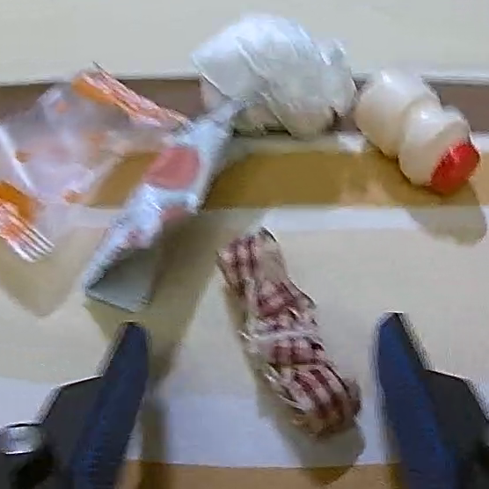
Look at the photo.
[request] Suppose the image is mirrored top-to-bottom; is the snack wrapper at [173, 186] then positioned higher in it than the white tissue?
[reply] yes
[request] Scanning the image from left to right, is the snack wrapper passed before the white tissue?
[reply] yes
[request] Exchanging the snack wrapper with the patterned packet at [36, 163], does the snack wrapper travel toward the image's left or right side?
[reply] left
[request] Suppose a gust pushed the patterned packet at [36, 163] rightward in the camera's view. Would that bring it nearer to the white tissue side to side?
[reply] yes
